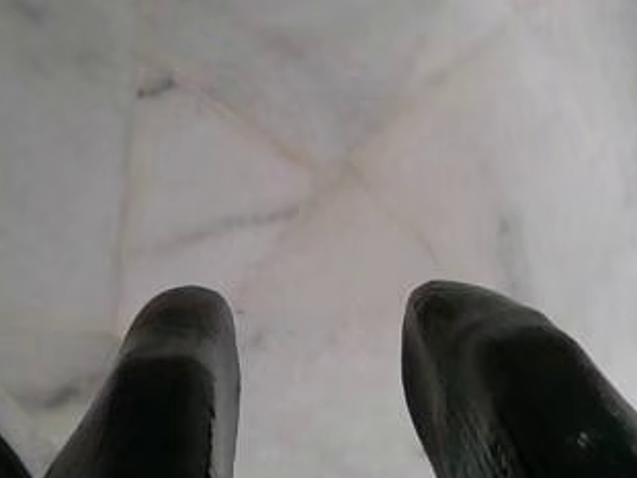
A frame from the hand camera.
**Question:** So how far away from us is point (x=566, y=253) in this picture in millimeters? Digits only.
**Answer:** 723

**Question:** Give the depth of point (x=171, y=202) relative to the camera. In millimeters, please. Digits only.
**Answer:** 685

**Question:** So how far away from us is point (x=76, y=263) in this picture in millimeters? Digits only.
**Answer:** 671

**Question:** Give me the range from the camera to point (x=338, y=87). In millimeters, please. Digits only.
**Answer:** 713

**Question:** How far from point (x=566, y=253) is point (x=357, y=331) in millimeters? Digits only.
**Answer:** 191

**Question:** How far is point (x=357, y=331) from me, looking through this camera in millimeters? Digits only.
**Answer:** 690

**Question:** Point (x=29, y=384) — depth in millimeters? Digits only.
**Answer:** 656

